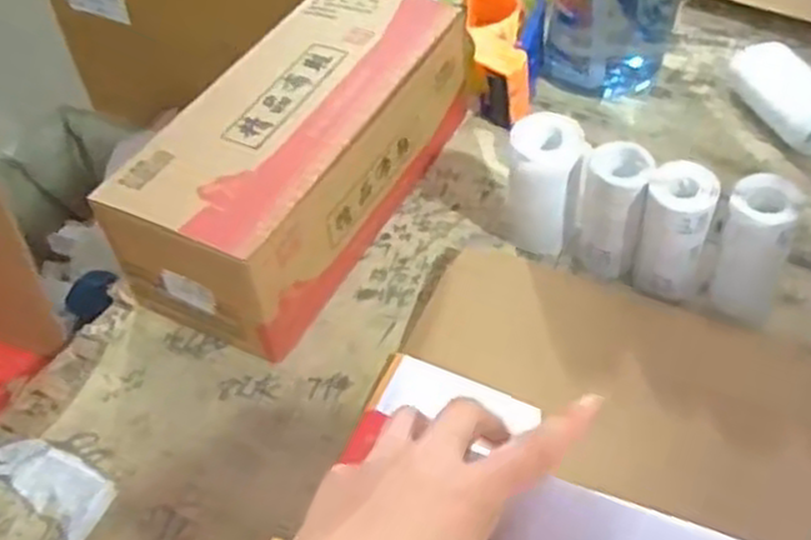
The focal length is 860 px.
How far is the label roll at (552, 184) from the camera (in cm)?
61.4
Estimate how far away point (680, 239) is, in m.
0.551
